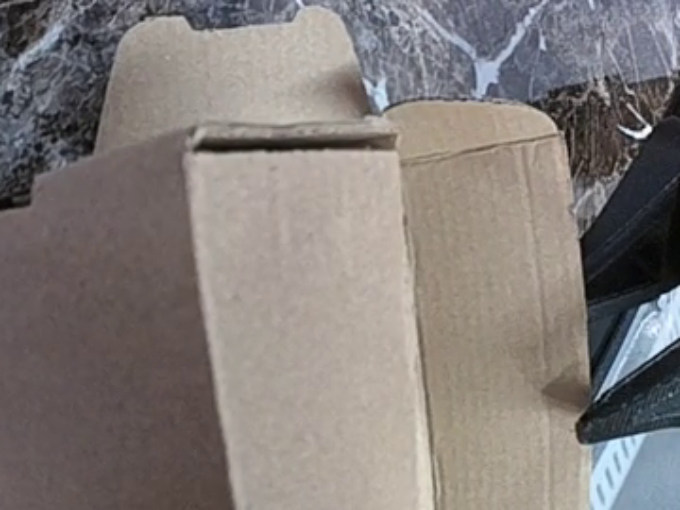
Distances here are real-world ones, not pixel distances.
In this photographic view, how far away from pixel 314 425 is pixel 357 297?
1.9 cm

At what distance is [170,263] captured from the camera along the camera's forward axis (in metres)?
0.065

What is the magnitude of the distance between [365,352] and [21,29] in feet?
0.400

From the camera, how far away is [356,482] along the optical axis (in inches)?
3.36

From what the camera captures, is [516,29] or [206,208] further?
[516,29]

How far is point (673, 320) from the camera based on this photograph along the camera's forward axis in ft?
1.259

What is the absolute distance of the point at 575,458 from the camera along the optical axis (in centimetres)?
17.1

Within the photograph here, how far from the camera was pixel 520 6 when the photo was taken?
0.949 feet

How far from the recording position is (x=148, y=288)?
0.067 m

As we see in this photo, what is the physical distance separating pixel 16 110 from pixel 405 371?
112 millimetres

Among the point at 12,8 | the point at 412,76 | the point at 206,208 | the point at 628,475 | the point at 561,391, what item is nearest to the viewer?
the point at 206,208

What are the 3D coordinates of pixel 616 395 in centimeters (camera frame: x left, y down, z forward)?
(-7.3, 3.5, 15.7)

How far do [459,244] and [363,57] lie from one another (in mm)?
78

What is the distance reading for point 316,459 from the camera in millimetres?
78

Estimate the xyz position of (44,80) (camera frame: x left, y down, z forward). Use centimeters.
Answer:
(7.3, -4.5, 14.7)

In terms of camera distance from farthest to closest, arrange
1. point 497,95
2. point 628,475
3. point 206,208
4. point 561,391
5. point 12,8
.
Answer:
point 628,475 > point 497,95 > point 561,391 > point 12,8 > point 206,208

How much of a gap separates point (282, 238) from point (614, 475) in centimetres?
32.7

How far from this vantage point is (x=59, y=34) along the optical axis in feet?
0.493

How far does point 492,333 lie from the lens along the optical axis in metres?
0.178

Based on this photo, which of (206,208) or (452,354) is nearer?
(206,208)

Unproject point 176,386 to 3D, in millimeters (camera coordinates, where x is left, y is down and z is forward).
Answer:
(17, 14, 67)

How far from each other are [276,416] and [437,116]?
125mm

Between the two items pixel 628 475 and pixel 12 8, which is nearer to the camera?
pixel 12 8
